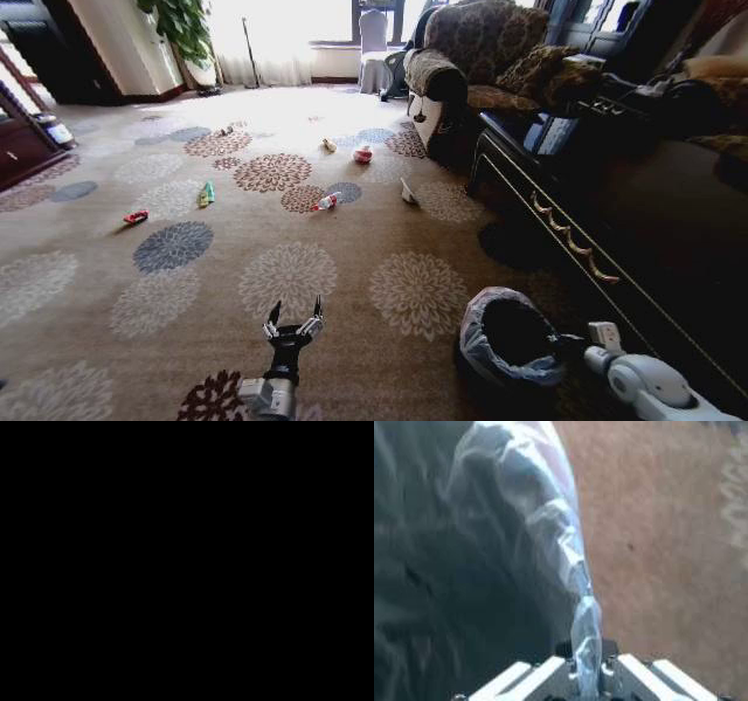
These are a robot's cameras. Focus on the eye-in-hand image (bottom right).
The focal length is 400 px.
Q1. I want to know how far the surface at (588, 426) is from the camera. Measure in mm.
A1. Around 601 mm.

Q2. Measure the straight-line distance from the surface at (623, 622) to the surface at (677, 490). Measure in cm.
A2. 18 cm or so.

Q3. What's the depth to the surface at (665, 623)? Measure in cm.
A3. Roughly 47 cm from the viewpoint.

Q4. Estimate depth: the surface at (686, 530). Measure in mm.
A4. Roughly 530 mm.

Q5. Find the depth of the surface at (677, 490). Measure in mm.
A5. Looks like 558 mm.

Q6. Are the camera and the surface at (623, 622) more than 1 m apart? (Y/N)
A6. N.

